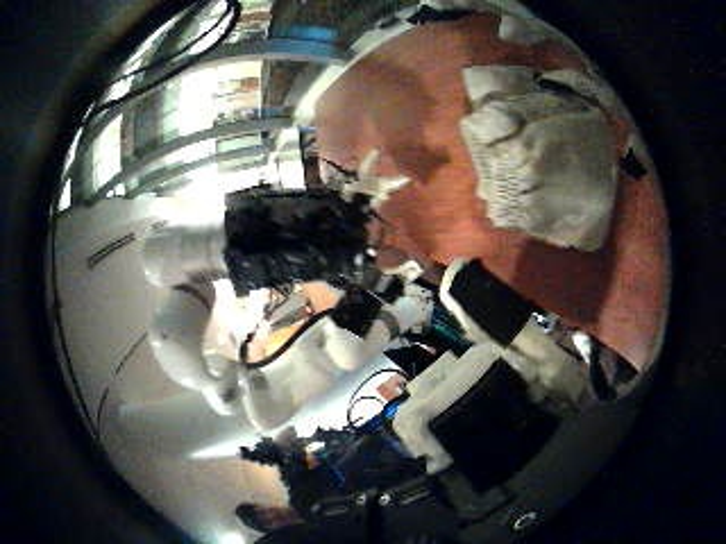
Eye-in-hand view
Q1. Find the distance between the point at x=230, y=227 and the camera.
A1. roughly 0.124 metres

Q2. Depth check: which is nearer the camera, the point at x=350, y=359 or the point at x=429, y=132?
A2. the point at x=429, y=132

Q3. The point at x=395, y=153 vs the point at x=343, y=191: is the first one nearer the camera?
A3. no

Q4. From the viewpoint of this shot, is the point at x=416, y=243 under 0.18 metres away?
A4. no

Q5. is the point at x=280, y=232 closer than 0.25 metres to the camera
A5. yes

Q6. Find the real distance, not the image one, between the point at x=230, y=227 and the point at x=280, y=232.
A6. roughly 0.045 metres

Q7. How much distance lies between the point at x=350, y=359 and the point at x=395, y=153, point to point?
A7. roughly 0.521 metres

